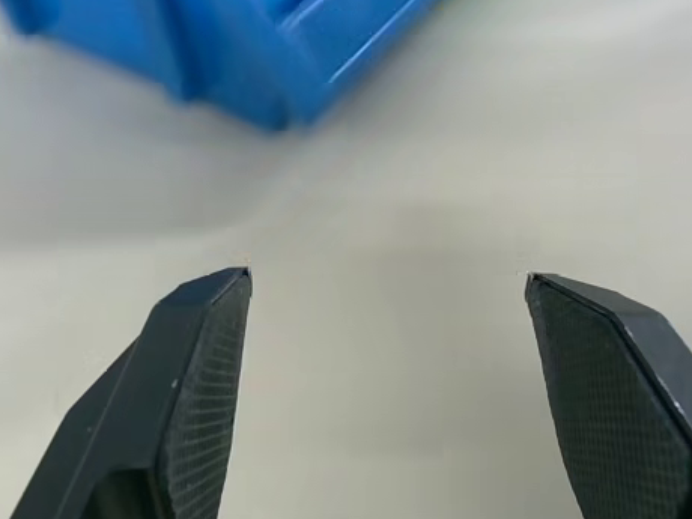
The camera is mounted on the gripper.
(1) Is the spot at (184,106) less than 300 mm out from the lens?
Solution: Yes
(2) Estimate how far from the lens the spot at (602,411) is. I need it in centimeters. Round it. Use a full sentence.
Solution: Looking through the camera, the spot at (602,411) is about 7 cm away.
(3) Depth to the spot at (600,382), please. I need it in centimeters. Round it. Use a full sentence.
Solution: The spot at (600,382) appears at a camera distance of 7 cm.
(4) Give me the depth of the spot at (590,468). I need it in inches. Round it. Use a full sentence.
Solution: The spot at (590,468) appears at a camera distance of 3 in.
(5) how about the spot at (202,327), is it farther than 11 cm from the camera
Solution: No
